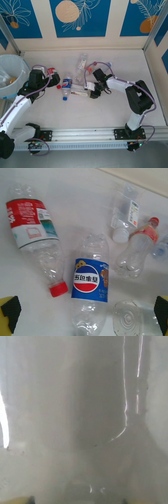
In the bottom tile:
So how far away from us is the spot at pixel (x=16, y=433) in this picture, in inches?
roughly 6.0 inches

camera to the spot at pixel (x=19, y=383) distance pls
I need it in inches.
roughly 6.2 inches

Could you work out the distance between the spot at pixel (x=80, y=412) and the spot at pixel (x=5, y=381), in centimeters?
roughly 5.9 centimeters

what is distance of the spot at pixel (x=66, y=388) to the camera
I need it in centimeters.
roughly 15.5 centimeters

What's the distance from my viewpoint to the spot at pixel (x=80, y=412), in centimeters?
roughly 15.5 centimeters

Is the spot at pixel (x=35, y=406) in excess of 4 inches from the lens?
yes

